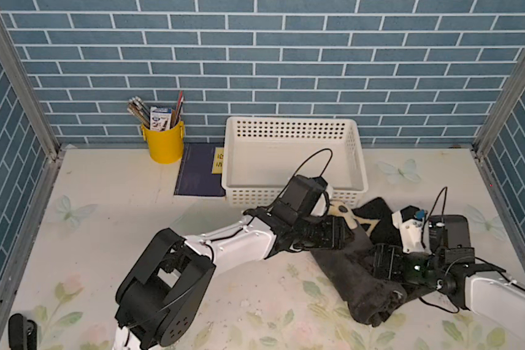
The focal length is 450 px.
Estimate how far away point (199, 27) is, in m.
1.00
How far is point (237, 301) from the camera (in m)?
0.95
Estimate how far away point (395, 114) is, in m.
1.18
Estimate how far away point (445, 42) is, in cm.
102.9
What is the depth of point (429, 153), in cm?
124.0
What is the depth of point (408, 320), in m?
0.92
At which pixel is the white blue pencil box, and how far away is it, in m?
(160, 117), 1.072 m
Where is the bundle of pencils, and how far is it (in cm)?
(135, 105), 107.4 cm
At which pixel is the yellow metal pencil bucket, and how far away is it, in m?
(165, 146), 1.165 m
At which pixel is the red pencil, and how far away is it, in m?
(180, 98), 1.129 m
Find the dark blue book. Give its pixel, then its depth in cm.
(197, 157), 119.7 cm
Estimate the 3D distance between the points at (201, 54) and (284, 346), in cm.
66.8
